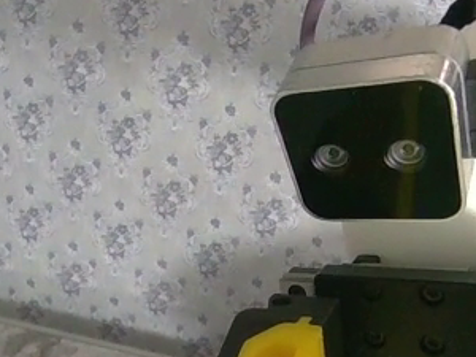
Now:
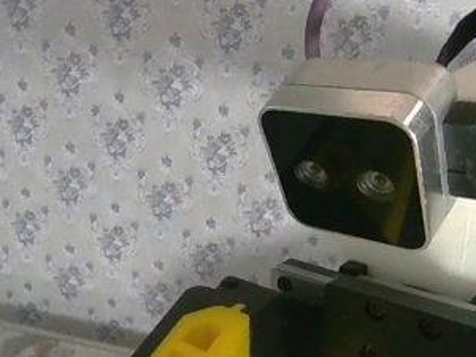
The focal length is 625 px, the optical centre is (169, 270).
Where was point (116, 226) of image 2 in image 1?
[120, 224]
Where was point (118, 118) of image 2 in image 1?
[124, 116]
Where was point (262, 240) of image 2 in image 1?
[266, 240]
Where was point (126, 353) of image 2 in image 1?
[128, 351]
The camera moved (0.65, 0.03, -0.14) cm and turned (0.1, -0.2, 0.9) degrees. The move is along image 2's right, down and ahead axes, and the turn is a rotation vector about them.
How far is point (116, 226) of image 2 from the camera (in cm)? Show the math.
Same point in image 1: (120, 224)
Lens distortion: small
With the camera's turn undone = (120, 224) rotated by (-0.1, 0.2, -0.9) degrees = (121, 226)
Disparity in x = 121 − 116 = 5 px, too small to triangulate
Depth ≈ 75.0 cm
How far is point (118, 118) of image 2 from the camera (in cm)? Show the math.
Same point in image 1: (124, 116)
Lens distortion: small
With the camera's turn undone = (124, 116) rotated by (-0.1, 0.2, -0.9) degrees = (124, 118)
Disparity in x = 124 − 118 = 6 px, too small to triangulate
Depth ≈ 69.2 cm
